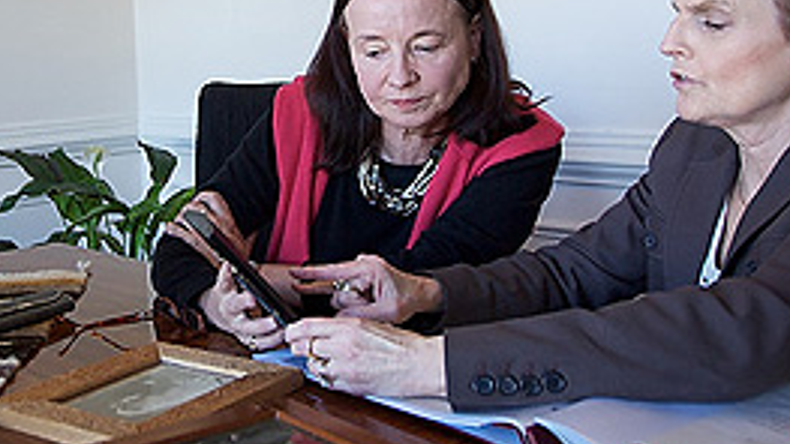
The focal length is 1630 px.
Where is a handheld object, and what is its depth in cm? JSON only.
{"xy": [241, 268], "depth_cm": 145.3}
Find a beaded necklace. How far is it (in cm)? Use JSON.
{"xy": [388, 193], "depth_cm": 193.5}
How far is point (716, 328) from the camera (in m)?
1.184
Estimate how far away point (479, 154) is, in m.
1.874
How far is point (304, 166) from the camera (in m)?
1.988
